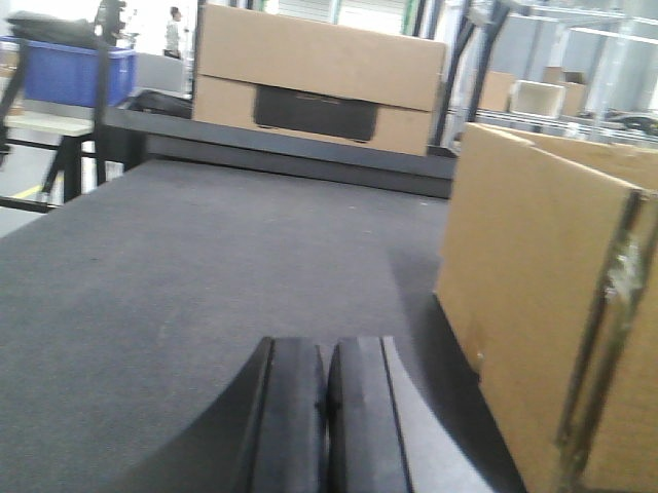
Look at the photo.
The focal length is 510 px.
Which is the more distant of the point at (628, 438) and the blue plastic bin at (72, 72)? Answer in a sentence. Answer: In terms of distance to the camera, between the point at (628, 438) and the blue plastic bin at (72, 72) the larger belongs to the blue plastic bin at (72, 72).
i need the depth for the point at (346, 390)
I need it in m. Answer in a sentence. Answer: From where the picture was taken, the point at (346, 390) is about 0.085 m away.
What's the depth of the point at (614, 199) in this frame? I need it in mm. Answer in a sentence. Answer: Looking through the camera, the point at (614, 199) is about 240 mm away.
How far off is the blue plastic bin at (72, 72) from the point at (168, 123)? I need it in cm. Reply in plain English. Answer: Straight-line distance, the point at (168, 123) to the blue plastic bin at (72, 72): 63.6 cm.
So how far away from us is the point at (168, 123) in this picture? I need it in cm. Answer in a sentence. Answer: Seen from the camera, the point at (168, 123) lies at a depth of 103.0 cm.
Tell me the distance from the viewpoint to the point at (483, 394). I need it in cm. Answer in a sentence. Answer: Relative to the camera, the point at (483, 394) sits at a depth of 40.1 cm.
